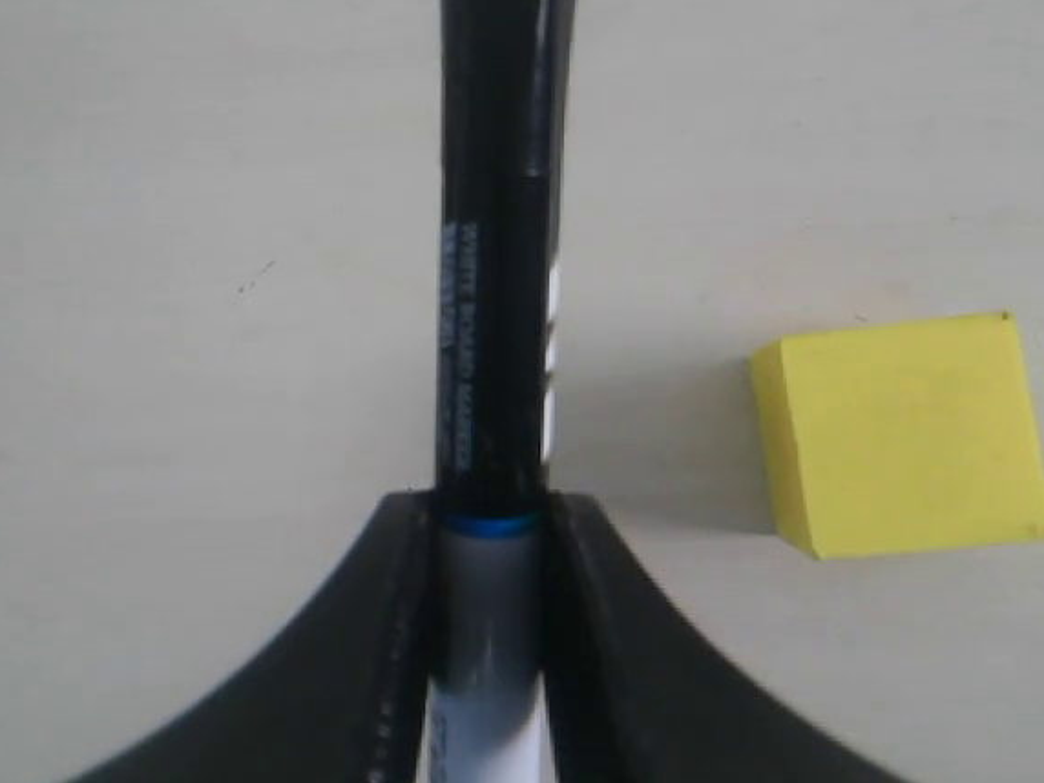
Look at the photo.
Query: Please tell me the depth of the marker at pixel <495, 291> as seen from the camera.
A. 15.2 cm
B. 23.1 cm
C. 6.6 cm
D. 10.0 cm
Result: D.
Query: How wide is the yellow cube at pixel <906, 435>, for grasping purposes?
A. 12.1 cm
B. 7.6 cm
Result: B.
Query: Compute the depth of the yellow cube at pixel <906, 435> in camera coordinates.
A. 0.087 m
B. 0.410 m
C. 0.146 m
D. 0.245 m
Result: D.
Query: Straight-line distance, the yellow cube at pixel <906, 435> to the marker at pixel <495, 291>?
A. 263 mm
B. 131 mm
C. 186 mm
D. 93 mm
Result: C.
